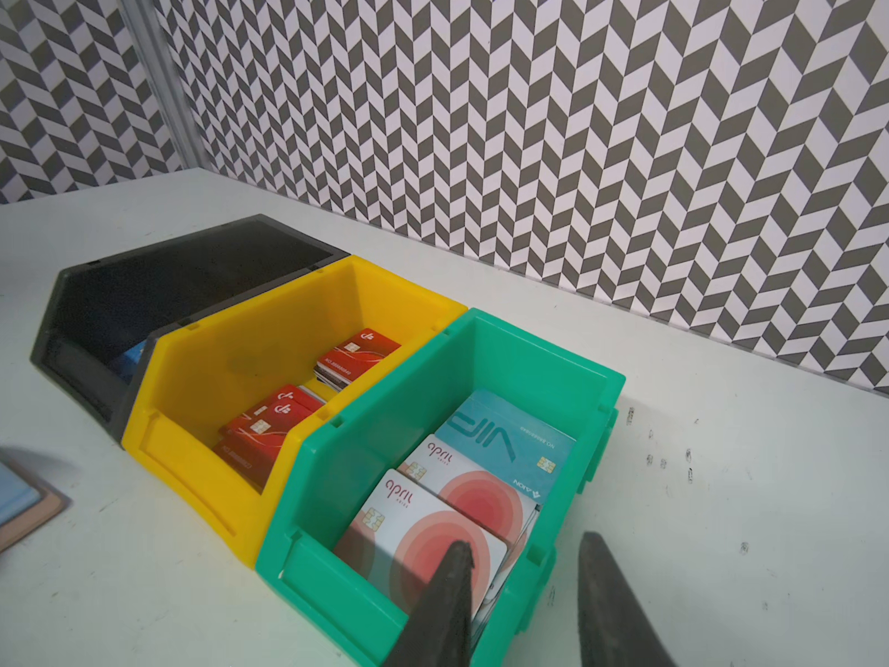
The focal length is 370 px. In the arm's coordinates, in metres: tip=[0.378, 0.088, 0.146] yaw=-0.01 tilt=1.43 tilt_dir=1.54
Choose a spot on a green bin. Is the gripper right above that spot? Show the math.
Green bin: pixel (553, 370)
Where the gripper would land: below the image
Gap right in the image ~ 0.047 m
Gap up in the image ~ 0.158 m
Image right, in the arm's axes = (cos(yaw), sin(yaw)) = (cos(-0.01), sin(-0.01)) = (1.000, -0.010)
Image up, in the arm's axes = (-sin(yaw), cos(yaw)) = (0.010, 1.000)
Move = gap right * image right + gap up * image up = 0.047 * (1.000, -0.010) + 0.158 * (0.010, 1.000) = (0.049, 0.158) m
Goal = tip + move = (0.378, 0.088) + (0.049, 0.158) = (0.427, 0.246) m
Length of the move = sqrt(0.049**2 + 0.158**2) = 0.165 m
Lined up (within 0.02 m)? 0.165 >= 0.02, so no
